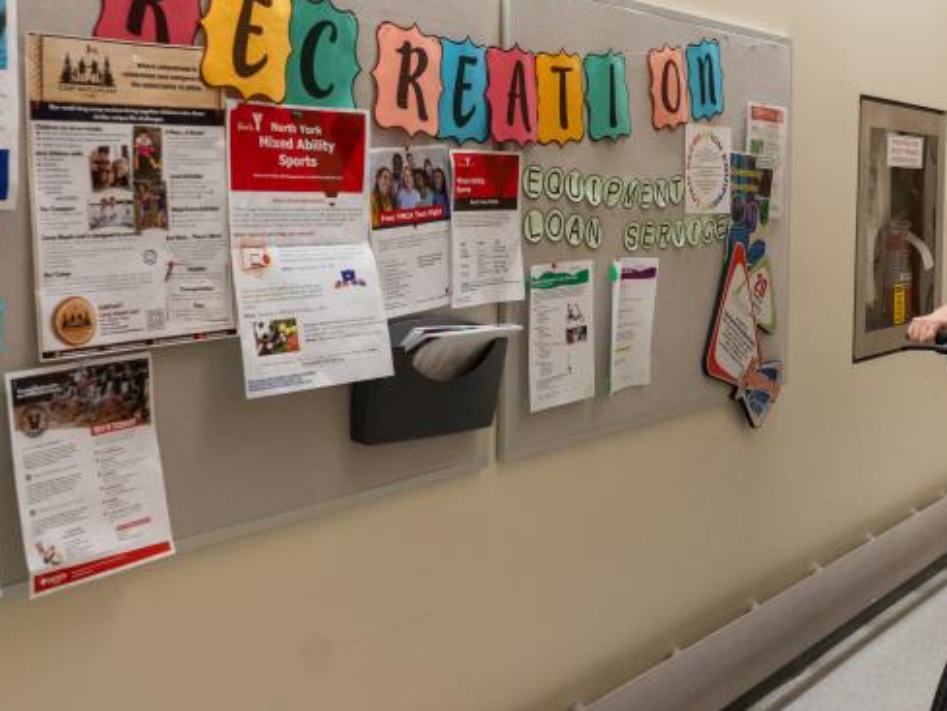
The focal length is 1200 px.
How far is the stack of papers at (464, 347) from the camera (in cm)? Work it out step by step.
Endpoints: (407, 334), (517, 332)
Actual size ≈ 19.9 cm
Size in pixels = sqrt((517 - 407)^2 + (334 - 332)^2) = 110 px
Depth = focal length * actual size / size in pixels = 1200 * 19.9 / 110 = 217.1 cm
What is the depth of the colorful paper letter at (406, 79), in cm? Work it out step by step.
Endpoints: (414, 25), (406, 133)
Actual size ≈ 19.2 cm
Size in pixels = sqrt((414 - 406)^2 + (133 - 25)^2) = 108 px
Depth = focal length * actual size / size in pixels = 1200 * 19.2 / 108 = 213.3 cm
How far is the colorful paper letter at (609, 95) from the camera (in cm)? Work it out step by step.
Endpoints: (605, 51), (610, 141)
Actual size ≈ 19.7 cm
Size in pixels = sqrt((610 - 605)^2 + (141 - 51)^2) = 90 px
Depth = focal length * actual size / size in pixels = 1200 * 19.7 / 90 = 262.7 cm
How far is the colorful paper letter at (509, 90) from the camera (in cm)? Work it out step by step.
Endpoints: (510, 48), (512, 143)
Actual size ≈ 18.7 cm
Size in pixels = sqrt((512 - 510)^2 + (143 - 48)^2) = 95 px
Depth = focal length * actual size / size in pixels = 1200 * 18.7 / 95 = 236.2 cm
